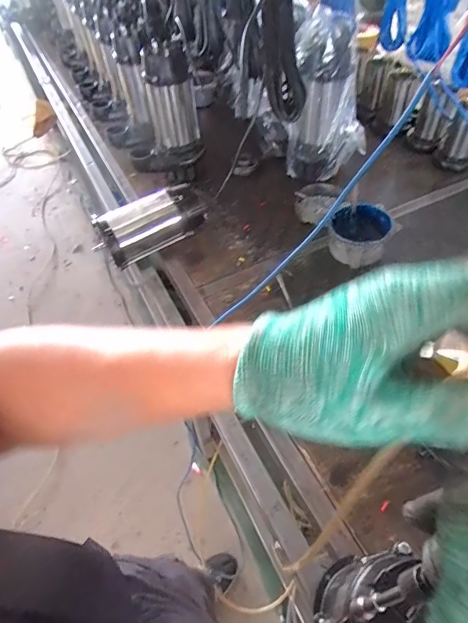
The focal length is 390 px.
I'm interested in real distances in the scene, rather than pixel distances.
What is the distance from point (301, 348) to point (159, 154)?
110.3 cm

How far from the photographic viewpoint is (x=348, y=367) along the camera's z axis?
169mm

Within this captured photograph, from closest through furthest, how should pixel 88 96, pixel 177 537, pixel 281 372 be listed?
pixel 281 372
pixel 177 537
pixel 88 96

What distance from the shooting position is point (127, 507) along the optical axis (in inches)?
55.15

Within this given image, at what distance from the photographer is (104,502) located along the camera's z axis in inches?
55.81

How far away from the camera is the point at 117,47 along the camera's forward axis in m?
1.074

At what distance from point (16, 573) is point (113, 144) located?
1.371 meters

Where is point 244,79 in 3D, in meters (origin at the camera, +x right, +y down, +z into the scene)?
(0.026, -0.582, 0.973)

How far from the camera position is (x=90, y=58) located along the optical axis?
1.546 metres

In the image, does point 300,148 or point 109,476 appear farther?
point 109,476

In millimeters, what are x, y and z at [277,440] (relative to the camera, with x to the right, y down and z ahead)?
(74, 222, 665)

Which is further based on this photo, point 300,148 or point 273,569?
point 273,569

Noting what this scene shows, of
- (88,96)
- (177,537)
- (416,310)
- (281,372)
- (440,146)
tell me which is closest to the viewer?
(416,310)

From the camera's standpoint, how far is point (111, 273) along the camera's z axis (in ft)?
7.590

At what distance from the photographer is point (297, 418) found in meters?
0.187

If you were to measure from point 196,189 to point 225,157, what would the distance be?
14.0cm

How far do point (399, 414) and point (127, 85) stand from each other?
1334mm

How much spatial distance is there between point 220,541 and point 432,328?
138.5cm

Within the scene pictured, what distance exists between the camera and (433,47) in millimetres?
890

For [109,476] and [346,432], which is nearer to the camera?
[346,432]

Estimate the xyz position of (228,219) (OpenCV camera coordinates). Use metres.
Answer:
(-0.014, -0.254, 1.071)

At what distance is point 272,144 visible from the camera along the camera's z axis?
1.240 metres

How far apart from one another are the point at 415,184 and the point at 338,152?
0.285 metres
